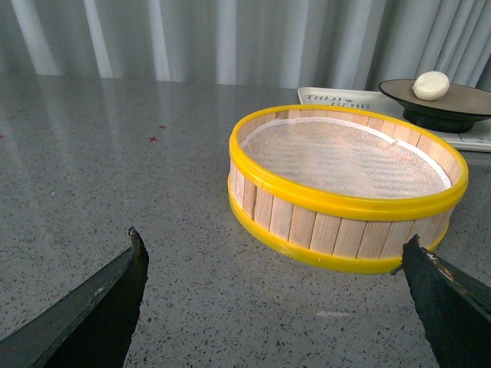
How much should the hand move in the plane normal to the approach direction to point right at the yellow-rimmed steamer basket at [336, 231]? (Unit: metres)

0.057 to the right; 0.067 down

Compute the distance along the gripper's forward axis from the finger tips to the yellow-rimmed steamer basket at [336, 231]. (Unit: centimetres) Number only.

9.7

